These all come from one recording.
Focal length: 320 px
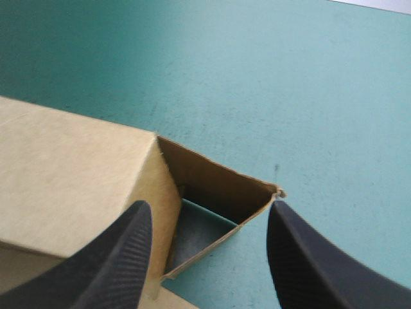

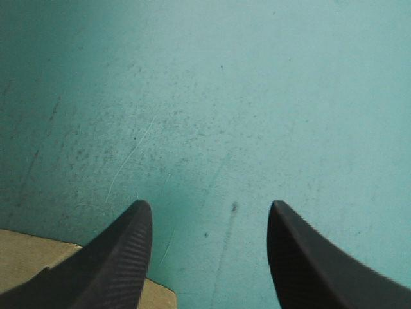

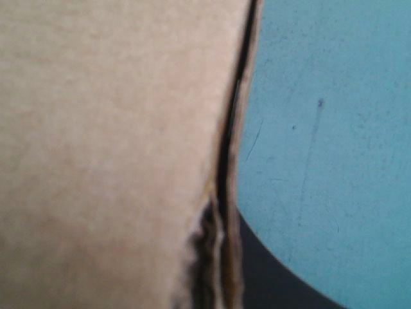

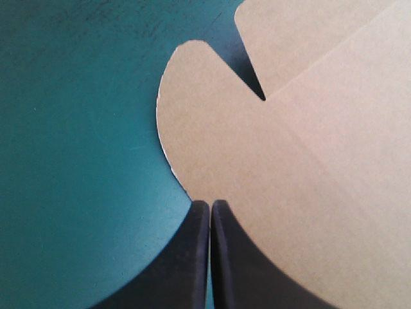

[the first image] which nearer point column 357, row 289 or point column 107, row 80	Point column 357, row 289
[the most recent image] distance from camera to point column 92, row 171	27.4 cm
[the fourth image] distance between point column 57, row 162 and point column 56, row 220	5.1 cm
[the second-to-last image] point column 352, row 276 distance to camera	29.0 cm
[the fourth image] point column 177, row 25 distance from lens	35.0 cm
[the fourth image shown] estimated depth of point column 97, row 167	27.6 cm
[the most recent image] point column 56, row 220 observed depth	25.6 cm
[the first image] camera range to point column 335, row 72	52.3 cm
